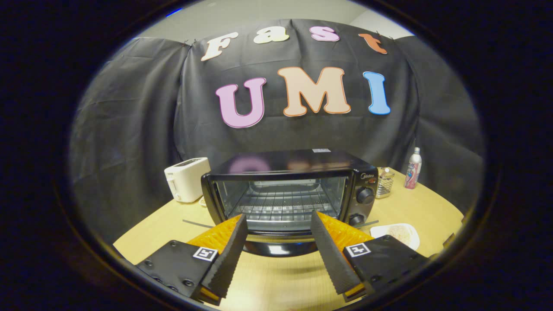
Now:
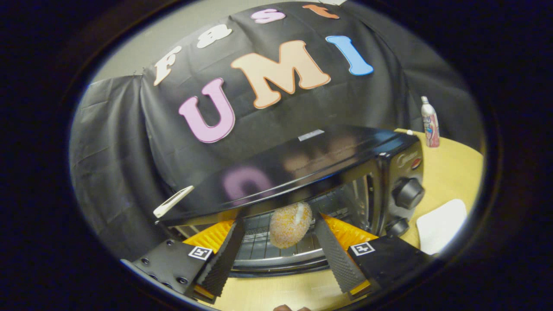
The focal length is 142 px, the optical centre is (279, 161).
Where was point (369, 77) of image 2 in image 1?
[383, 117]
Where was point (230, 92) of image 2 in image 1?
[268, 93]
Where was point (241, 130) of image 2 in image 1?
[264, 126]
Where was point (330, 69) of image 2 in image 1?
[354, 102]
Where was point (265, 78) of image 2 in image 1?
[300, 93]
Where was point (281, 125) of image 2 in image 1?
[297, 134]
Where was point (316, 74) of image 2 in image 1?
[340, 103]
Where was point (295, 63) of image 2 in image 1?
[328, 89]
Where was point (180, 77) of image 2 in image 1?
[228, 63]
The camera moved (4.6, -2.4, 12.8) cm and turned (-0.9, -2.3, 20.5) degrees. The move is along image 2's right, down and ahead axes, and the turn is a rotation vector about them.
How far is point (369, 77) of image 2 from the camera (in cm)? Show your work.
Same point in image 1: (383, 117)
Lens distortion: too large to triangulate
Depth ≈ 44.9 cm
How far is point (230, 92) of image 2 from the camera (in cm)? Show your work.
Same point in image 1: (268, 93)
Lens distortion: too large to triangulate
Depth ≈ 52.5 cm
